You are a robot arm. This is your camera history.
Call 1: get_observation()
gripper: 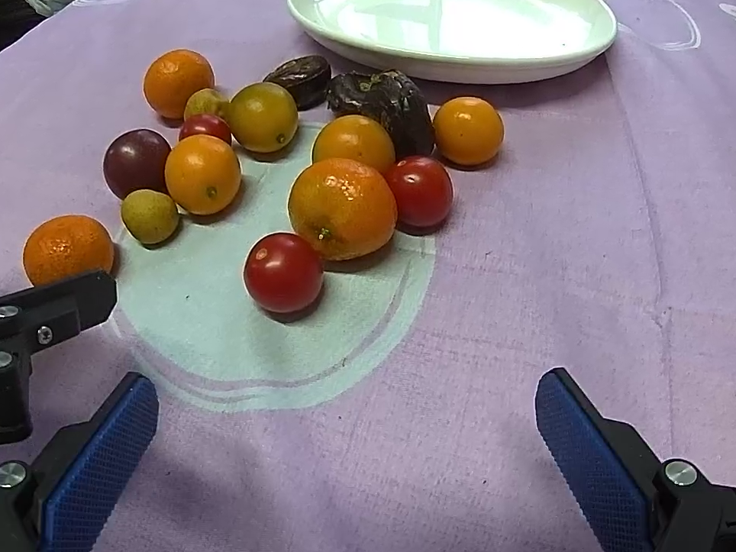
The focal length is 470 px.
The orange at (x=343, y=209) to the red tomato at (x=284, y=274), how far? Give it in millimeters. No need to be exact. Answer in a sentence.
The distance of the orange at (x=343, y=209) from the red tomato at (x=284, y=274) is about 32 mm.
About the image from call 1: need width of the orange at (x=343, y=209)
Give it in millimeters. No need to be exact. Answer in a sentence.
A grasp on the orange at (x=343, y=209) requires a jaw opening of about 40 mm.
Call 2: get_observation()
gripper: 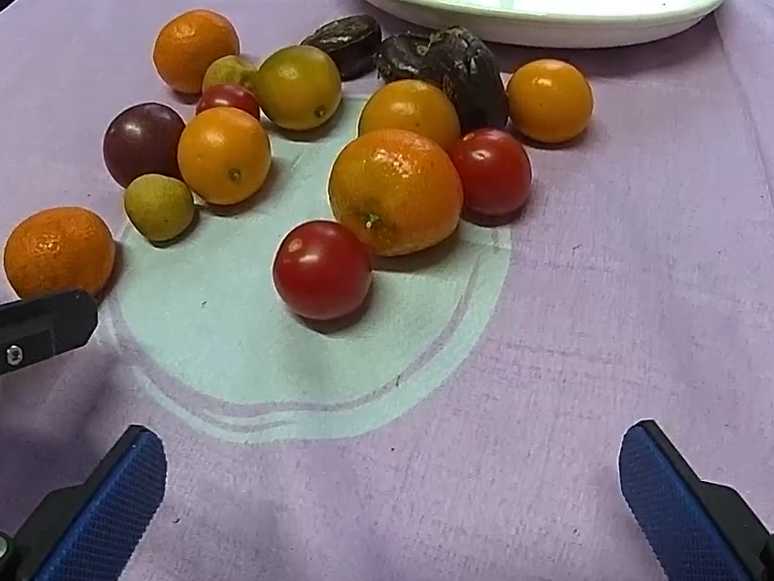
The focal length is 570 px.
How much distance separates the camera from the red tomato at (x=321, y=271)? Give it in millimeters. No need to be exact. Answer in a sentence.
Along the camera's viewing axis, the red tomato at (x=321, y=271) is 161 mm out.
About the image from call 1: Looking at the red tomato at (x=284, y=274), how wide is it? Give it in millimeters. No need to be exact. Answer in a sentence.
To grasp the red tomato at (x=284, y=274), the gripper must open about 29 mm.
